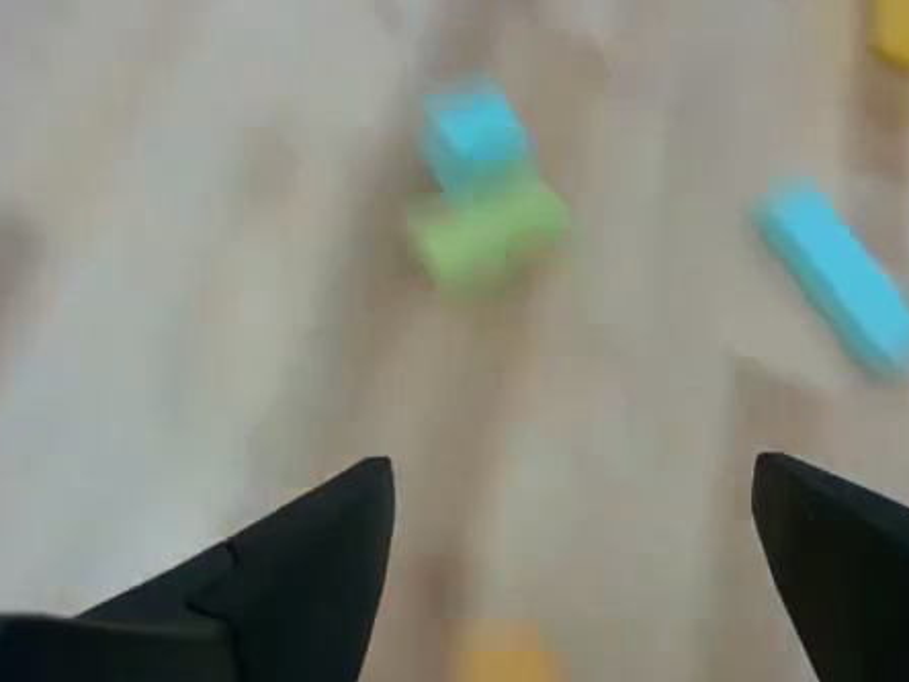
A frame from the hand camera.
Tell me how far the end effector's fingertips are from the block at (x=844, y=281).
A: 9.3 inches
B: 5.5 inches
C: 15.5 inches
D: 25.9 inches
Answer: A
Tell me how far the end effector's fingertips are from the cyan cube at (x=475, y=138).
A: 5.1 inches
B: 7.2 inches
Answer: B
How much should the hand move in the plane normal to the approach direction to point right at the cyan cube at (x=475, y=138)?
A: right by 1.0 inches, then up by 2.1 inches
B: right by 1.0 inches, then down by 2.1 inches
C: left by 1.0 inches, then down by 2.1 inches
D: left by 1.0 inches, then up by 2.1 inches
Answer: D
